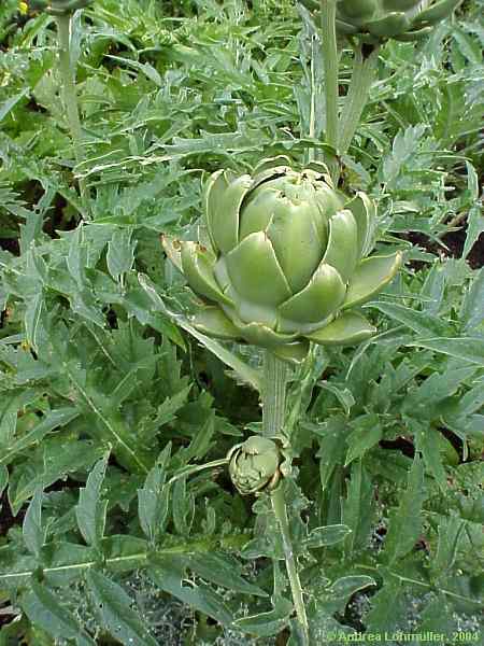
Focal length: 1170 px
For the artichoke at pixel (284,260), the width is 120 millimetres.
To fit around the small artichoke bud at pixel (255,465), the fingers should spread 32 millimetres.
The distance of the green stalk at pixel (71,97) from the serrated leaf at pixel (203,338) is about 341 millimetres.
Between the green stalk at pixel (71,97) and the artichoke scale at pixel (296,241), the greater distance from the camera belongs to the green stalk.
